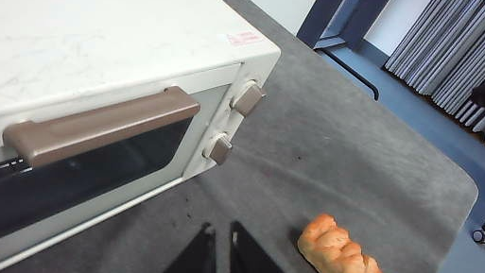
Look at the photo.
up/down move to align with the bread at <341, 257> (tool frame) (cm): 22.6 down
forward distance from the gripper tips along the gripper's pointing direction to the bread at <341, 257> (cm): 29.4
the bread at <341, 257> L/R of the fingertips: right
